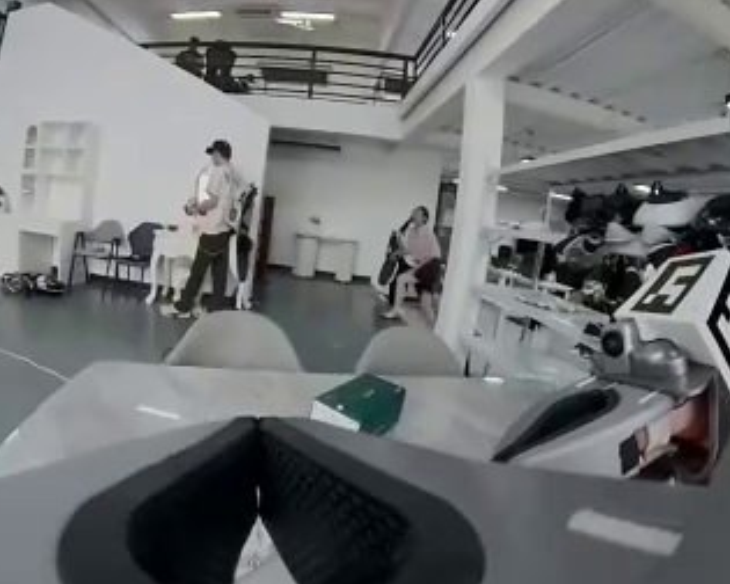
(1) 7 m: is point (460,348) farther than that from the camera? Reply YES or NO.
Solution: NO.
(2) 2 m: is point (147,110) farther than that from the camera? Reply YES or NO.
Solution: YES.
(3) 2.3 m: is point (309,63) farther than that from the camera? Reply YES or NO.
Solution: YES.
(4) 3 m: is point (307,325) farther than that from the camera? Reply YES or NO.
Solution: YES.
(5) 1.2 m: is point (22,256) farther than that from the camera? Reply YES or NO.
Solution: YES.
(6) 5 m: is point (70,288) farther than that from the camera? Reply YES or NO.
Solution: NO.
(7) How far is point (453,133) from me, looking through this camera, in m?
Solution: Approximately 5.55 m.
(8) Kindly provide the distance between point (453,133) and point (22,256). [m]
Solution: 6.50 m
